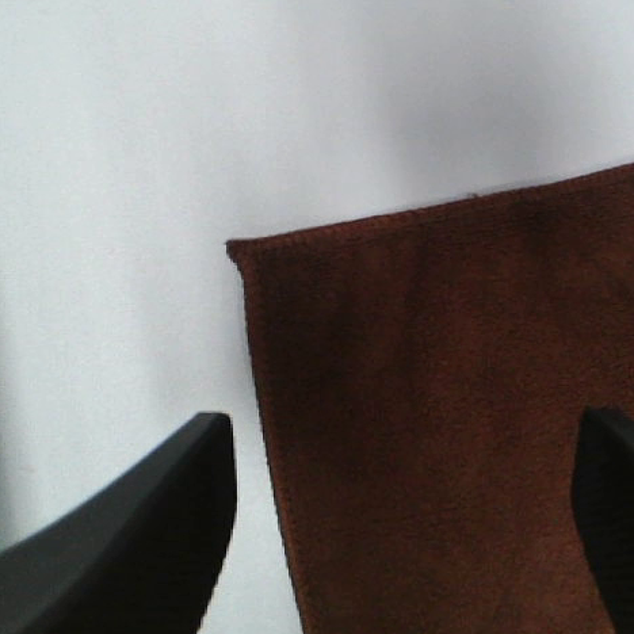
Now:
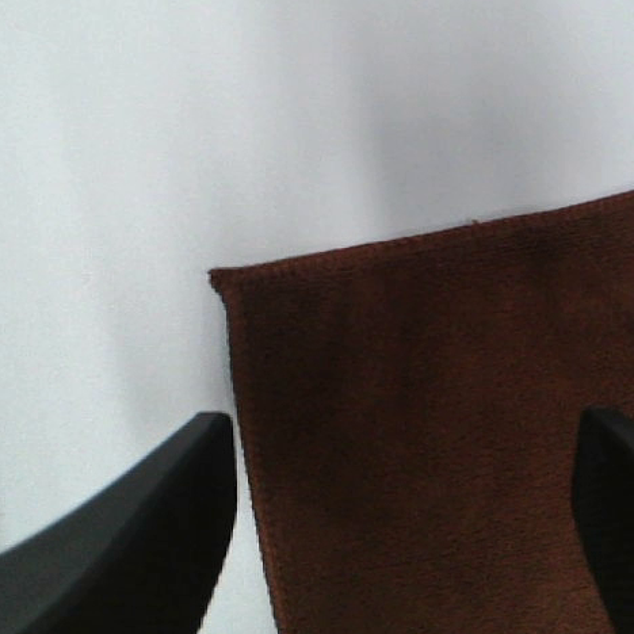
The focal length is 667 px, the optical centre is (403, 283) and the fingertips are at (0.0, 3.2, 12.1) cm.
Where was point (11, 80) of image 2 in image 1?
[43, 70]
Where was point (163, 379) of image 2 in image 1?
[184, 344]
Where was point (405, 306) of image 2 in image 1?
[409, 275]
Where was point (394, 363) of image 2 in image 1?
[399, 328]
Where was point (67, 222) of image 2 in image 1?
[94, 198]
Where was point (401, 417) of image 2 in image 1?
[406, 379]
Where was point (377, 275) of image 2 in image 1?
[382, 245]
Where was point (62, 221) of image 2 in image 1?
[90, 197]
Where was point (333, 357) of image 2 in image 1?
[342, 322]
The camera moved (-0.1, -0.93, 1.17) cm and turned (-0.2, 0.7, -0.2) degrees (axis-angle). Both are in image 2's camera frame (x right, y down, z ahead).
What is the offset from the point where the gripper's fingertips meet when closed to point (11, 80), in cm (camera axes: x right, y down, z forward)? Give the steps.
Match in image 1: (43, 70)
Lens distortion: small
With the camera's turn undone = (43, 70) rotated by (0.2, -0.7, 0.2) degrees = (33, 65)
Shift in x = 33 − 11 = 22 px
Pixels from centre = 33 − 403 = -370 px
Depth = (focal length × move right − pixels from centre × move ahead) / shift = (667 × (-0.1) − (-370) × 1.17) / 22 = (-66.7 − (-432.9)) / 22 = 366.2 / 22 = 16.6 cm
Right of the camera ≈ -9.6 cm
Down from the camera ≈ -5.0 cm
From the fingertips = (right, down, depth) − fingertips = (-9.6, -5.0, 16.6) − (0.0, 3.2, 12.1) = (-9.6, -8.2, 4.5) cm
Would closing now pinch that exact spot? no
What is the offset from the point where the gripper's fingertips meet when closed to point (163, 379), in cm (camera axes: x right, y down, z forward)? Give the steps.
Match in image 1: (184, 344)
Lens distortion: small
With the camera's turn undone = (184, 344) rotated by (0.2, -0.7, 0.2) degrees = (175, 341)
Shift in y = 341 − 379 = -38 px
Pixels from centre = 341 − 283 = 58 px
Depth = (focal length × move down − pixels from centre × move ahead) / shift = (667 × (-0.93) − 58 × 1.17) / (-38) = (-620.31 − 67.86) / (-38) = -688.17 / (-38) = 18.1 cm
Right of the camera = (x − centre x) × depth / focal length = (163 − 403) × 18.1 / 667 = -6.5 cm
Down from the camera = (y − centre y) × depth / focal length = (379 − 283) × 18.1 / 667 = 2.6 cm
From the fingertips = (right, down, depth) − fingertips = (-6.5, 2.6, 18.1) − (0.0, 3.2, 12.1) = (-6.5, -0.6, 6.0) cm
Would closing now pinch that exact spot? no
